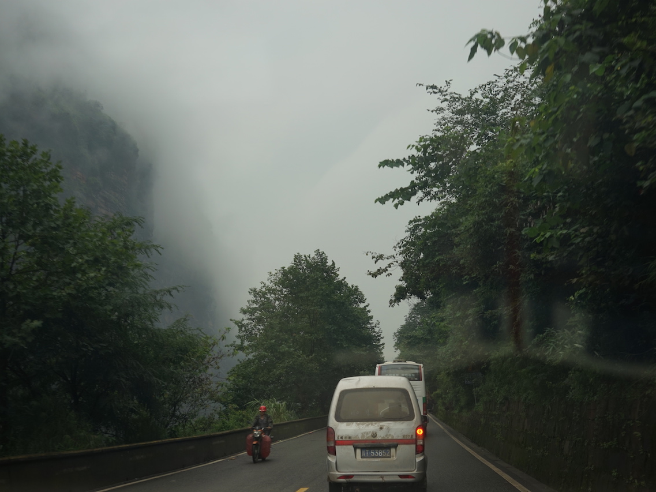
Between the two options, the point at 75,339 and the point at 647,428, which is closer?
the point at 647,428

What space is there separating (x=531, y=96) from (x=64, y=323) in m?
14.0

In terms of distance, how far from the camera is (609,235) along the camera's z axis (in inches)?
308

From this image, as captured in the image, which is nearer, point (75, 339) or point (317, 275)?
point (75, 339)

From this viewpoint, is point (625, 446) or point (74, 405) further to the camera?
point (74, 405)

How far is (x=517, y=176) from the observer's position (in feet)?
44.1

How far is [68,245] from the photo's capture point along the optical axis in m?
15.8

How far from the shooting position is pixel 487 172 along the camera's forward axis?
49.7 ft

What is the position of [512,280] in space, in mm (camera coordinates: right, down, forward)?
(4947, 930, 15912)

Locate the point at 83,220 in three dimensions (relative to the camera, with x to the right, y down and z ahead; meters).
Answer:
(-6.97, -0.74, 16.98)

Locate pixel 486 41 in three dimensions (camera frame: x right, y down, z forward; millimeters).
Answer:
(1444, -1858, 5390)

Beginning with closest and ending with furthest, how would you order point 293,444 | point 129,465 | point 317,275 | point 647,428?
1. point 647,428
2. point 129,465
3. point 293,444
4. point 317,275

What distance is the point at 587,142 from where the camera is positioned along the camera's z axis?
6.45 metres

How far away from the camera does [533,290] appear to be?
14.2 m

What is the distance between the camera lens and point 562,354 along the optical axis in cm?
1130

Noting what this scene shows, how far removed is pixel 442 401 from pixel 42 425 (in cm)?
3671

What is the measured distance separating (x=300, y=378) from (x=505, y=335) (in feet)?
114

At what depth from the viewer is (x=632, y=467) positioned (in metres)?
7.13

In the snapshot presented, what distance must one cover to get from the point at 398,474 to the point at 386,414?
2.76 ft

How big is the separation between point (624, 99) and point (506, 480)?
7.51 m

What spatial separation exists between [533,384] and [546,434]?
2439 millimetres

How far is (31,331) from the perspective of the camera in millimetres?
15354

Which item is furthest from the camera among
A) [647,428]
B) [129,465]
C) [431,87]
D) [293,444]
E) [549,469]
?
[431,87]
